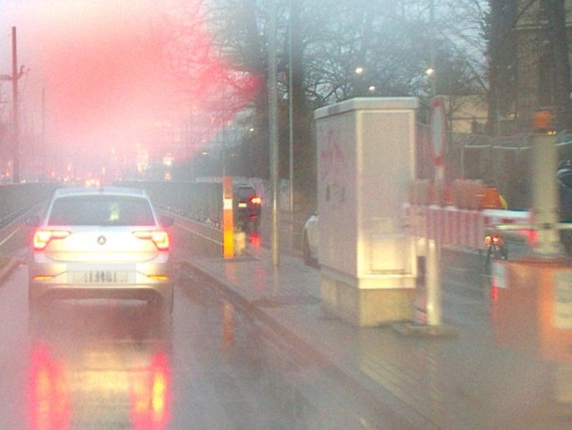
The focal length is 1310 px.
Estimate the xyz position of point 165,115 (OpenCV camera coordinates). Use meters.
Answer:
(-1.32, -1.05, 14.33)

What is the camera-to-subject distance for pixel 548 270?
7996 mm

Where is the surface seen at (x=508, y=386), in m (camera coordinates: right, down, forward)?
(1.41, 1.04, 8.62)

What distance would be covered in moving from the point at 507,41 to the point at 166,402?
5714 mm

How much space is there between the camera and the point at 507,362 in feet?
34.0

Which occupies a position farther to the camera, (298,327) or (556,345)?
(298,327)

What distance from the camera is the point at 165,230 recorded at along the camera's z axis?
14.4 meters

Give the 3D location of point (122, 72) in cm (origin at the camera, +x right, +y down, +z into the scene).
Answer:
(-178, -148, 1420)

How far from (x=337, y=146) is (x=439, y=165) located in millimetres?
2937

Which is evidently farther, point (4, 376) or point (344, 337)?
point (4, 376)

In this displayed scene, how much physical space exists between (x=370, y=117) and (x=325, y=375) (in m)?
3.15

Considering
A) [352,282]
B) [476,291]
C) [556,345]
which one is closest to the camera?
[556,345]

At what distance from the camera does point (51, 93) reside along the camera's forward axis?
46.1 feet

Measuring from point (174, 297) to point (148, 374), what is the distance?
834 mm

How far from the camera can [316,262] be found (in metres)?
13.1

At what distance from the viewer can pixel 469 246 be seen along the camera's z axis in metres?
10.4

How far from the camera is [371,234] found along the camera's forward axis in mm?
12956

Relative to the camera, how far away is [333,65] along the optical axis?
12982 mm

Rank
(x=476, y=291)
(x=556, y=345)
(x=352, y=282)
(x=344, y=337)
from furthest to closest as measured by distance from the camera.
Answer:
(x=352, y=282)
(x=344, y=337)
(x=476, y=291)
(x=556, y=345)

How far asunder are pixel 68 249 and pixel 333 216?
9.52 ft

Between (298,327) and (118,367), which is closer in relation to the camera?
(298,327)

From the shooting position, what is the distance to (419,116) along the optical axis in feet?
42.7

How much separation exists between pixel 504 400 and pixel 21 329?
7193 mm
